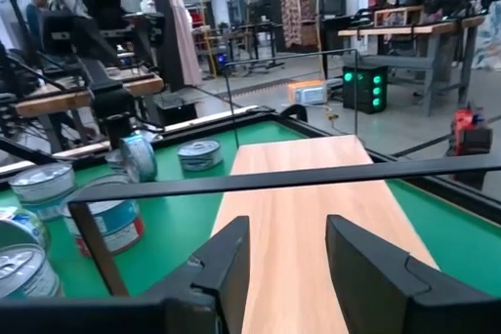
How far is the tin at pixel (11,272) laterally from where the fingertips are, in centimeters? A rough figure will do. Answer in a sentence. That's 21 cm left.
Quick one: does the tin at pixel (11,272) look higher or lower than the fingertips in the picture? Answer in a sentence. In the picture, the tin at pixel (11,272) appears lower than the fingertips.
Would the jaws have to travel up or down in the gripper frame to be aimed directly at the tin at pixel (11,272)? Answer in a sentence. The gripper should go down.
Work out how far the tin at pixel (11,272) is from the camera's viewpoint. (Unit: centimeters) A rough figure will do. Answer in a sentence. That's 26 cm.
